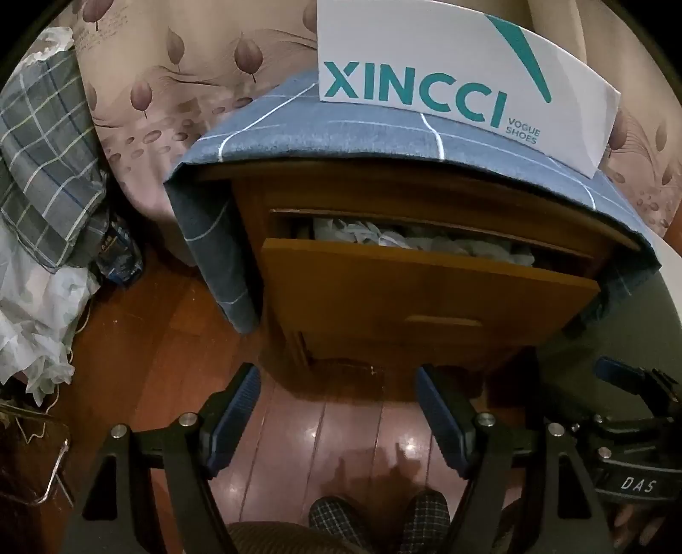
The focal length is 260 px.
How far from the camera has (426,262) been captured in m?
0.201

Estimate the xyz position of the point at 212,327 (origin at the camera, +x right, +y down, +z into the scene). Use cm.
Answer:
(-31.3, 9.0, 60.1)

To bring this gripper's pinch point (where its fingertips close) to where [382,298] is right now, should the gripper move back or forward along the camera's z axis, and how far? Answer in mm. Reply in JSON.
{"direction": "forward", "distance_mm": 119}

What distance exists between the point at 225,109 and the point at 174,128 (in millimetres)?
132

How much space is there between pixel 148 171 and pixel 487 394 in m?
0.951

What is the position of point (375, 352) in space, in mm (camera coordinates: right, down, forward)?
(70, 109, 459)

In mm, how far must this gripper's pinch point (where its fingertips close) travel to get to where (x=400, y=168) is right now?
119

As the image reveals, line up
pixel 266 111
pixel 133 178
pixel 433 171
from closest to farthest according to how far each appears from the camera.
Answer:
pixel 433 171, pixel 266 111, pixel 133 178

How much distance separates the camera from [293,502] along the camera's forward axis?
37.1cm

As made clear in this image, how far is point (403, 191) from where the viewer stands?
0.630ft

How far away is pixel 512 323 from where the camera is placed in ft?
0.860

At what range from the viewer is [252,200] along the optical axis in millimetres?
214

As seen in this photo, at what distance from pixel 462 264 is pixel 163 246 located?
89.7 centimetres

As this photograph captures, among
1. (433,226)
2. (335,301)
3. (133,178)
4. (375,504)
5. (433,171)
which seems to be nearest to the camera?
(433,171)

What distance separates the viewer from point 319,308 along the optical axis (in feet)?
0.912

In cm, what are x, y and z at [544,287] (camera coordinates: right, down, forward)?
(20.8, -0.4, 20.0)

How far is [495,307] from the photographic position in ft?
0.786

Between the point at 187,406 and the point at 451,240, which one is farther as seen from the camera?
the point at 187,406

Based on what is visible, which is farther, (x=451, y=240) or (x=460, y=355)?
(x=460, y=355)

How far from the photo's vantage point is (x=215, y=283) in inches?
10.99

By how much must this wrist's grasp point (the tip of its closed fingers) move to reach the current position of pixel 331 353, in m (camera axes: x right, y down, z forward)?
(-0.010, 0.084, 0.369)

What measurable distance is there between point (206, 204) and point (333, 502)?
1.574 ft

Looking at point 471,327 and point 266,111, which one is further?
point 471,327

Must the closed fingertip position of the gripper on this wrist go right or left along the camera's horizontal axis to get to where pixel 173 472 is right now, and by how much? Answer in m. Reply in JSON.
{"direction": "left", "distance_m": 0.043}

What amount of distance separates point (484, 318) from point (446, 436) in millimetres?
229

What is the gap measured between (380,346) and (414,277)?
0.783ft

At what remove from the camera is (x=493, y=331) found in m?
0.284
